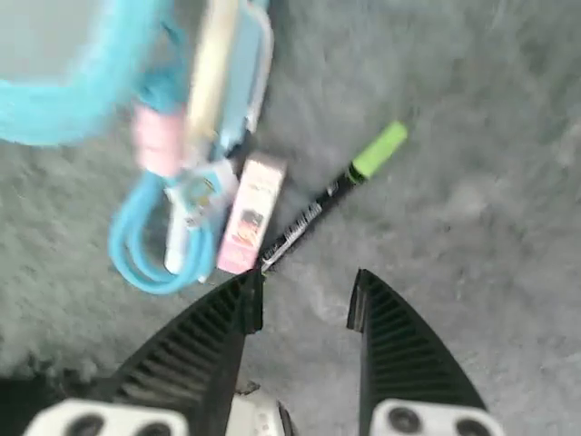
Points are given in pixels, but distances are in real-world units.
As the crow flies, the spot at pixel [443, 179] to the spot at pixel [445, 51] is 5.4 centimetres.
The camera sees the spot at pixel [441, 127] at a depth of 17.6 centimetres.
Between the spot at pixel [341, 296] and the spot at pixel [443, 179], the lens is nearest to the spot at pixel [443, 179].
